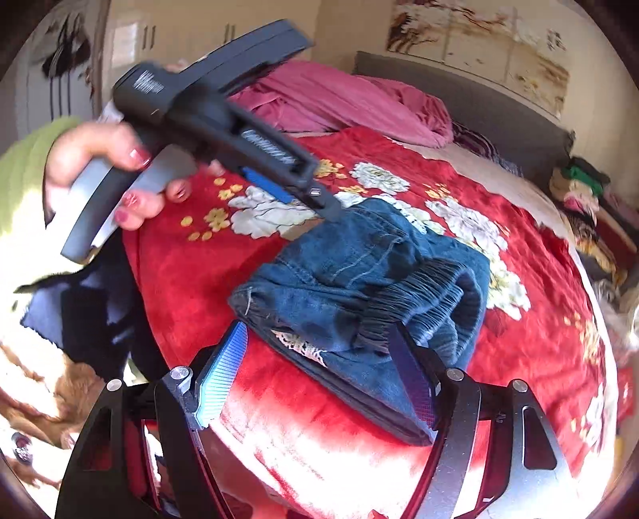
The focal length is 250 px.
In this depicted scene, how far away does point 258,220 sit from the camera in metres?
0.281

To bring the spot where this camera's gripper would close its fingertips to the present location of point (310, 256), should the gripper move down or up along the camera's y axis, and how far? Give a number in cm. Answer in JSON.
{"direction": "up", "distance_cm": 4.1}

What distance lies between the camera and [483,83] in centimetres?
131.7

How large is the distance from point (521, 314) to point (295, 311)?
27.3 centimetres

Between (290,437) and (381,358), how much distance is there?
0.276 feet

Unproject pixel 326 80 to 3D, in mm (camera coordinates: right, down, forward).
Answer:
(30, -602, 647)

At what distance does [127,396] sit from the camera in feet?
0.192

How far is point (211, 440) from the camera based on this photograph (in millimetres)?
127

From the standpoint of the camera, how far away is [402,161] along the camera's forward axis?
58.2 cm

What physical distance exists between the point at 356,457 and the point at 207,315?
163mm

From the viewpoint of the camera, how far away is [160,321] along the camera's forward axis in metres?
0.193

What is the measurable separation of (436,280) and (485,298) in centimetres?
9.8

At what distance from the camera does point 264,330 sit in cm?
17.8

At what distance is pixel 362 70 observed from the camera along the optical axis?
1.823 metres

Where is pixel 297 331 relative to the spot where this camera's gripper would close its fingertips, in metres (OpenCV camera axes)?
(-0.014, 0.009, 0.028)

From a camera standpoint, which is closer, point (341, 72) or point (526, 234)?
point (526, 234)

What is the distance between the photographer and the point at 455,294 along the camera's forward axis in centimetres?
16.1

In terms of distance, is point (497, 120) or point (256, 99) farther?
point (497, 120)

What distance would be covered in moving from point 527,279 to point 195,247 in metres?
0.479

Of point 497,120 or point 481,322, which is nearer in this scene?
point 481,322

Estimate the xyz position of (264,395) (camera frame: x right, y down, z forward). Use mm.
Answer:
(-38, 95, 154)

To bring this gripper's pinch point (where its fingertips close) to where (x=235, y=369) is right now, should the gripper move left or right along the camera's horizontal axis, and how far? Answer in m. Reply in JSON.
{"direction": "left", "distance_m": 0.038}

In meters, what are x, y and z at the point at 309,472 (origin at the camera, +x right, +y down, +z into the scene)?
(-0.005, 0.139, 0.117)

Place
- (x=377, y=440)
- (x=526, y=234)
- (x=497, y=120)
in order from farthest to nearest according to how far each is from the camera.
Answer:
1. (x=497, y=120)
2. (x=526, y=234)
3. (x=377, y=440)

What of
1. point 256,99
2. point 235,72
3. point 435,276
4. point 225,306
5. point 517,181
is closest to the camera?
point 235,72

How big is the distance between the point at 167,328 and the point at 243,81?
0.668 feet

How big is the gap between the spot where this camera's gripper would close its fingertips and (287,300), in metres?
0.043
